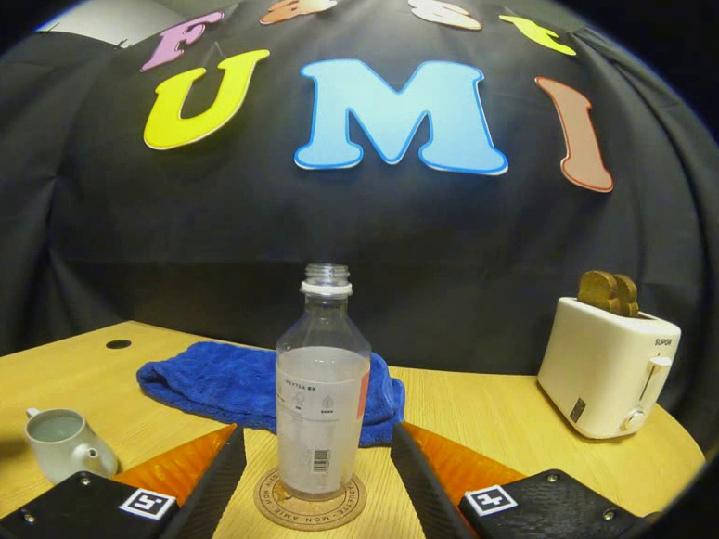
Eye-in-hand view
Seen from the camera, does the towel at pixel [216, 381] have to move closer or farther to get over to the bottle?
closer

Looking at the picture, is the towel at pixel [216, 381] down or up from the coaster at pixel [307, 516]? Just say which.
up

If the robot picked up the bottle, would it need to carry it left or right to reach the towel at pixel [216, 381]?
left

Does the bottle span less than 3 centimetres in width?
no

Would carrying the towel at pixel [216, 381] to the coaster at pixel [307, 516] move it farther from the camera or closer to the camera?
closer

